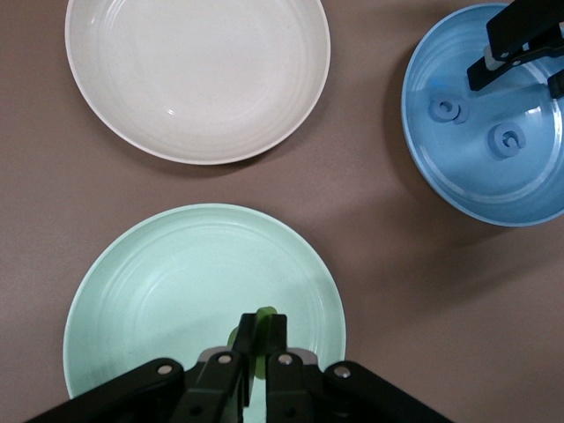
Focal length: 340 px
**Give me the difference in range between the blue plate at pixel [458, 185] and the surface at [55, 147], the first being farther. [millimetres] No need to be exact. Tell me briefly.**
Looks like 42 millimetres.

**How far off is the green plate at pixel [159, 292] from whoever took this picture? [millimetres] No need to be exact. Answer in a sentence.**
The green plate at pixel [159, 292] sits about 261 millimetres away.

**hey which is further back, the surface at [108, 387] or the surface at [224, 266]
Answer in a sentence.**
It would be the surface at [224, 266].

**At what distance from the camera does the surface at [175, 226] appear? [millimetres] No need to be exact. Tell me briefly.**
Depth: 255 millimetres.

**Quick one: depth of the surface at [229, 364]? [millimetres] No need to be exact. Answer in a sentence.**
The surface at [229, 364] sits about 118 millimetres away.

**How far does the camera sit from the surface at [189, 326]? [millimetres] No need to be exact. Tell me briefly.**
About 263 millimetres.

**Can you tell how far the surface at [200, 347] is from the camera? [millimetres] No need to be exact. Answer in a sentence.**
It's about 263 millimetres away.

